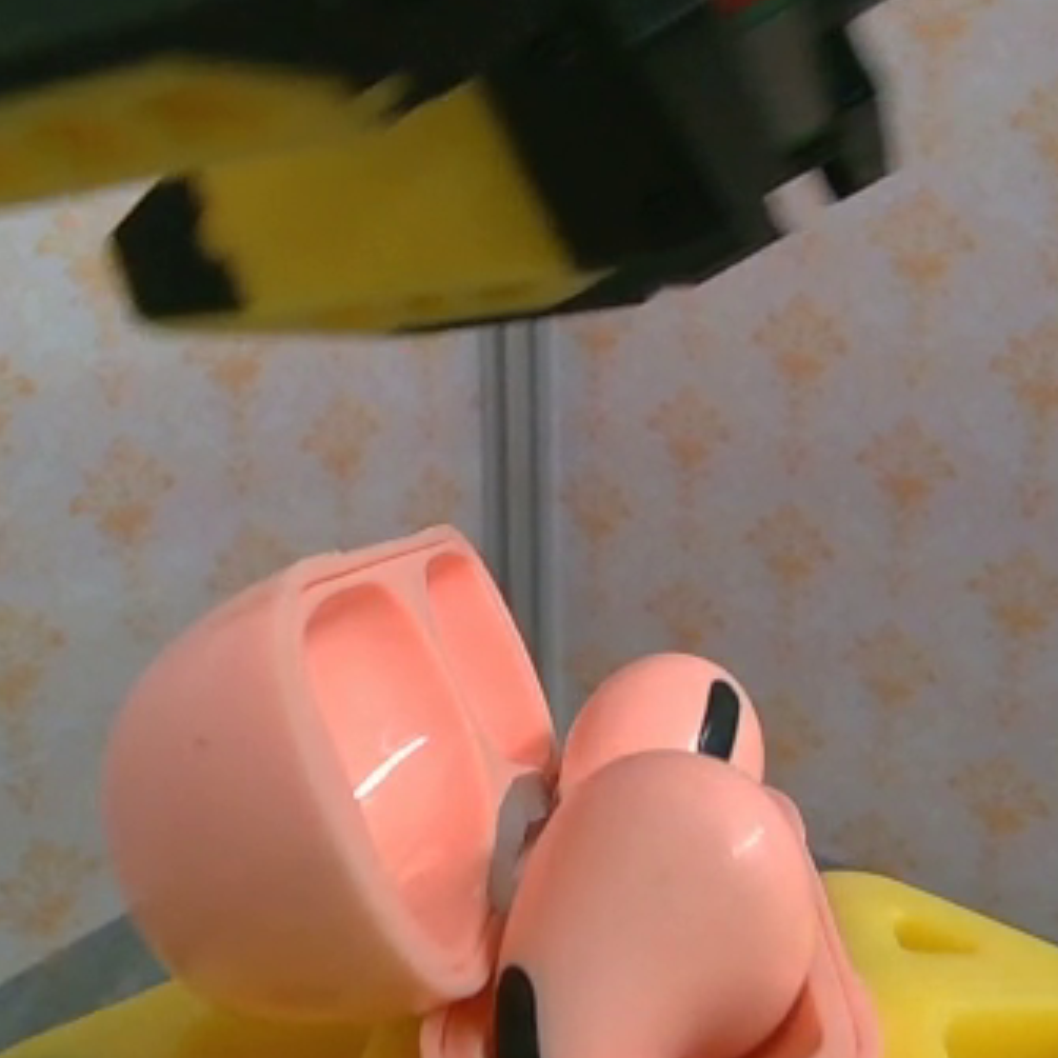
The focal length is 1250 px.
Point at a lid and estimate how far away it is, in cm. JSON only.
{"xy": [323, 746], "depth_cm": 5.7}
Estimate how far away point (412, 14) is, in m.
0.088
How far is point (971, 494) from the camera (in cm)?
67.3
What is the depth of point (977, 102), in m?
0.623
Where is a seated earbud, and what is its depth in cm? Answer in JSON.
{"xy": [661, 930], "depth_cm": 5.9}
